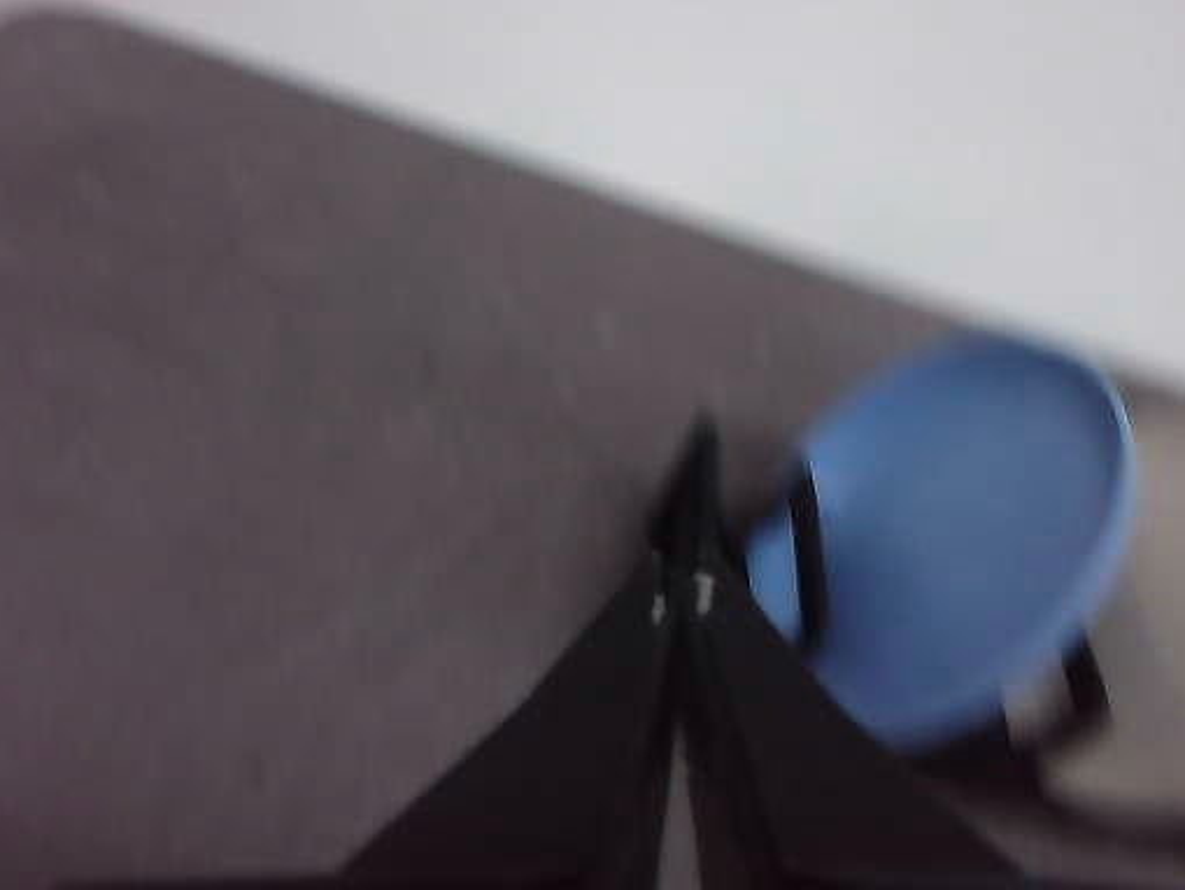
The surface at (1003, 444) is 5.3 in above the table.
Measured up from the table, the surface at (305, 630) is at 0.0 in.
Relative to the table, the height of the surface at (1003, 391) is 5.7 in.
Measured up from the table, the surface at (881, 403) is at 3.8 in.
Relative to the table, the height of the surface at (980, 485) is 4.7 in.
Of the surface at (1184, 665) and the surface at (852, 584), the surface at (852, 584) is lower.
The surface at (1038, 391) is 6.2 in above the table.
